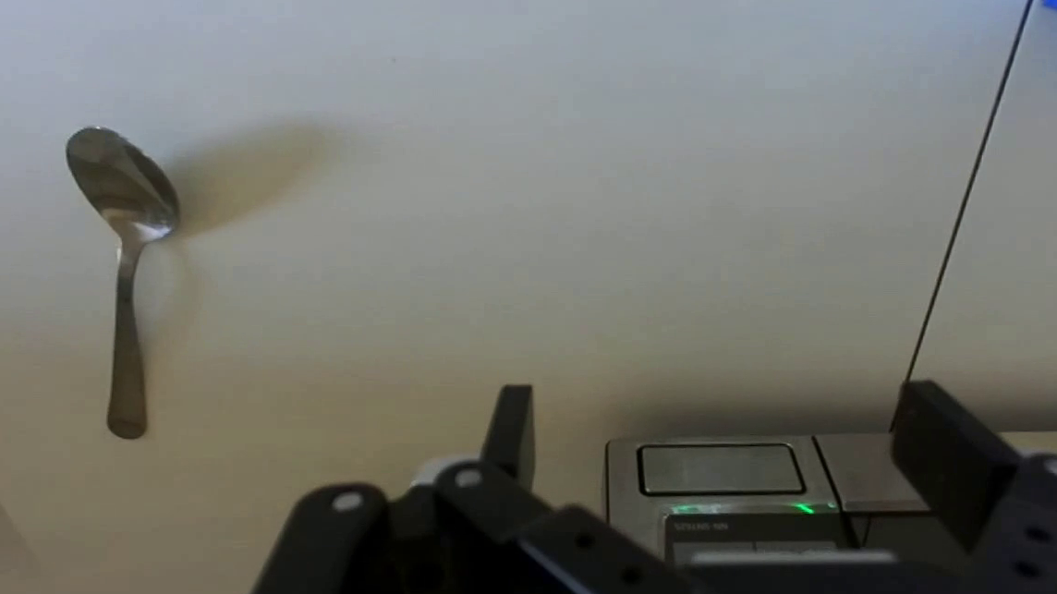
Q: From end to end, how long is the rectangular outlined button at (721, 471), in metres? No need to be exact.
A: It's about 0.07 m long.
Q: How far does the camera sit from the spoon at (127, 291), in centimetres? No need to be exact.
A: The depth is 29 cm.
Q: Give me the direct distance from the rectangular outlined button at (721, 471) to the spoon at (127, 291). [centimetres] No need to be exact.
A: About 26 cm.
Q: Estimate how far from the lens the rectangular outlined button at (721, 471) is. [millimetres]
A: Roughly 276 mm from the viewpoint.
